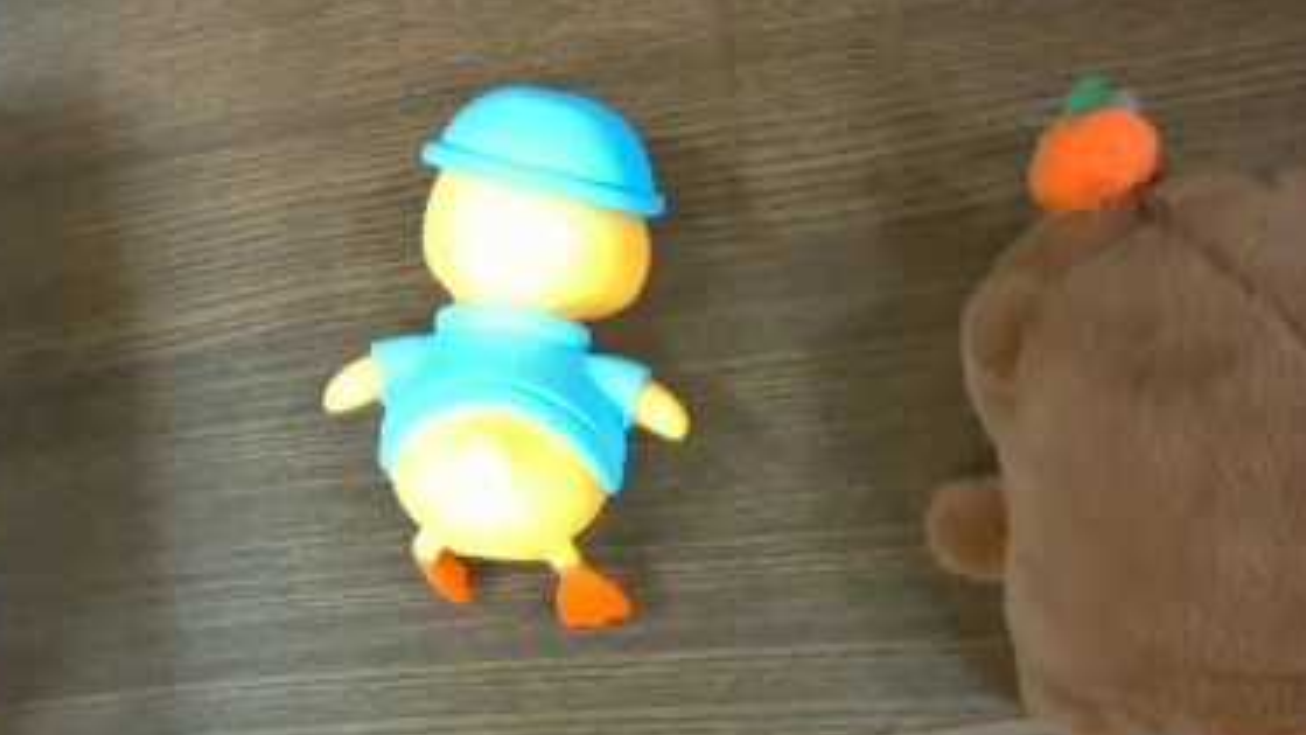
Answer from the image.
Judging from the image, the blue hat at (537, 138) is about 4.2 centimeters long.
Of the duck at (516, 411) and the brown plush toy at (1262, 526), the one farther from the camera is the duck.
